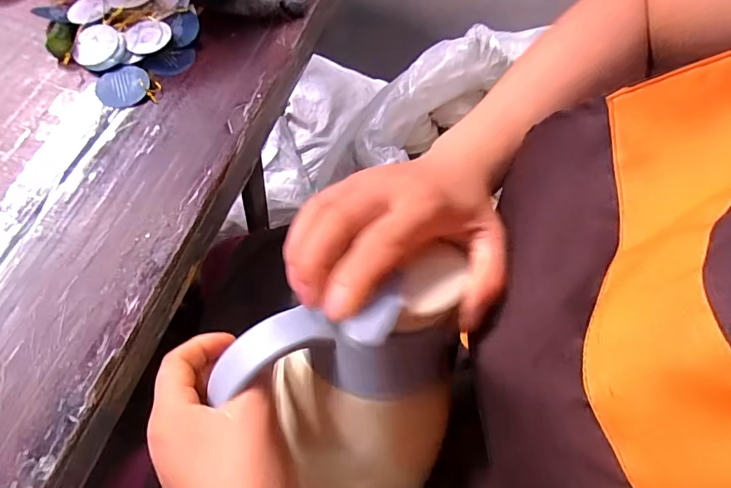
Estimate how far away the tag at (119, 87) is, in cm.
44.8
